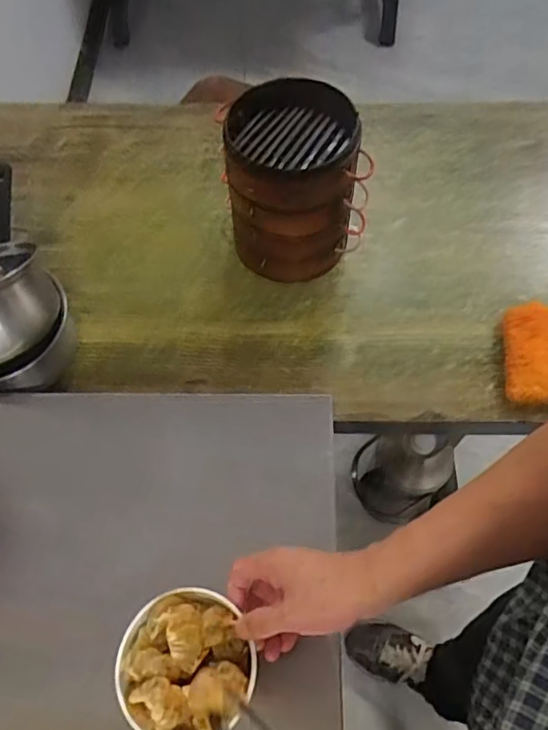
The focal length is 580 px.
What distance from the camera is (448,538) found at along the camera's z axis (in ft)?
1.450

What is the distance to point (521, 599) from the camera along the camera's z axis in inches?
20.57

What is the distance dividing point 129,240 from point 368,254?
36.4 cm

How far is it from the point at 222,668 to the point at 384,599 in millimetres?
154

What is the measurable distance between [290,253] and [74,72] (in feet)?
5.671

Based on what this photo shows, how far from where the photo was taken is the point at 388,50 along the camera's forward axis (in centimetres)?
214.2

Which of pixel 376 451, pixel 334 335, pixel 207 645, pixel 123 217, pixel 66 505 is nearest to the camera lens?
pixel 207 645

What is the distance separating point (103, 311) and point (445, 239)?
0.528 metres

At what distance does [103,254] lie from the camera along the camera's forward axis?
866mm

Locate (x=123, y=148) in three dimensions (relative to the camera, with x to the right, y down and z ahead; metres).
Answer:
(-0.259, -0.373, 1.001)

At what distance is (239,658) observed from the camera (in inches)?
20.15

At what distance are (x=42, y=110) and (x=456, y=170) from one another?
2.372 feet

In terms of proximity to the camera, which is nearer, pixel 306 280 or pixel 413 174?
pixel 306 280

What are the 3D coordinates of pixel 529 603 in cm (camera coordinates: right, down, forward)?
(22.2, 20.8, 50.5)

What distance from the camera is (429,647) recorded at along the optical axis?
1189 mm

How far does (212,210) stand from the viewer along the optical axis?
3.018 feet

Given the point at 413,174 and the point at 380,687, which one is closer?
the point at 413,174

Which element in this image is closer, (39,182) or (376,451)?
(39,182)

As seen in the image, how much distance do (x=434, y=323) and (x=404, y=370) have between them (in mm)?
88

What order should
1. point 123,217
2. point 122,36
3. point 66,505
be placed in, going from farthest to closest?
point 122,36, point 123,217, point 66,505

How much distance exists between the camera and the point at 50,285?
709 mm

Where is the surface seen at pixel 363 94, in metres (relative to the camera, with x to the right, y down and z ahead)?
(0.366, -1.109, 2.383)

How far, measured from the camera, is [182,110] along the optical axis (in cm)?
100.6
